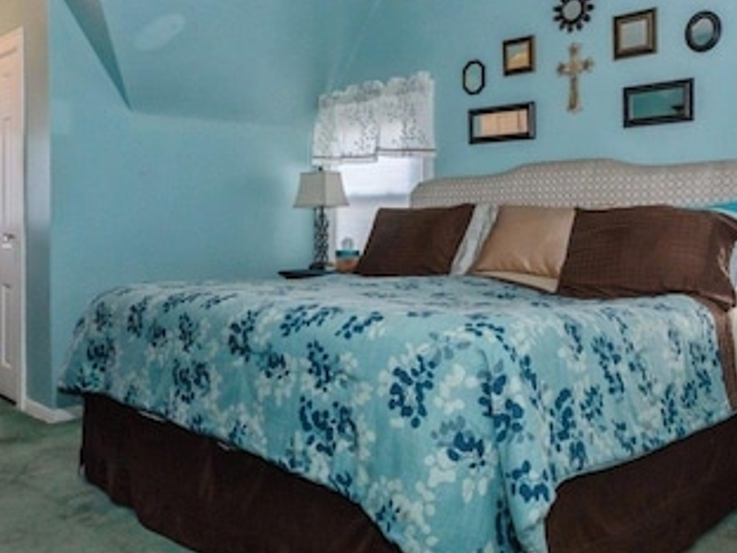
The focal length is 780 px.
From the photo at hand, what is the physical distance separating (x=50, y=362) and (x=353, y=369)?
2772 millimetres

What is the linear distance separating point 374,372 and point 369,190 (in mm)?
3320

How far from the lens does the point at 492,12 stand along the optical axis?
13.9 feet

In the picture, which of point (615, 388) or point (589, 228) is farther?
point (589, 228)

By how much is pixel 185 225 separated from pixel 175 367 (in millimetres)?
2279

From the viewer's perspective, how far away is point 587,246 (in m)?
2.97

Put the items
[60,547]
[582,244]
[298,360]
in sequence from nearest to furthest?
[298,360], [60,547], [582,244]

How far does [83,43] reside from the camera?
4.14 m

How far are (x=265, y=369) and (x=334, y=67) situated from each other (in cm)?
336

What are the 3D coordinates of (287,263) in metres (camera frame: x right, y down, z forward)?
(-0.54, -0.08, 5.16)

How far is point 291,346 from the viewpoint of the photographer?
2042 mm

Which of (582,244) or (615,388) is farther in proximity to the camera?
(582,244)

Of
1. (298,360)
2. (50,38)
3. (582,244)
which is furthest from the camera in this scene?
(50,38)

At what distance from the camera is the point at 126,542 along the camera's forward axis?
99.7 inches

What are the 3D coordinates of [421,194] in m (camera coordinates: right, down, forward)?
(0.30, -0.47, 4.55)

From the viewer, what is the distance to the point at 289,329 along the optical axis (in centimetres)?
208

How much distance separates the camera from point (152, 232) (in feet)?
14.6

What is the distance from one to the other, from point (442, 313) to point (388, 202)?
3.02 m

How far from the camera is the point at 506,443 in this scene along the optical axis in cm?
168

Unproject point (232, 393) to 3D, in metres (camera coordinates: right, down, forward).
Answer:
(-0.38, 0.33, 2.21)

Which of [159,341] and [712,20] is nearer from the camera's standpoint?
[159,341]

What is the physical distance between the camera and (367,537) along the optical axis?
1893 millimetres

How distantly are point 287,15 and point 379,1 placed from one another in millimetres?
647
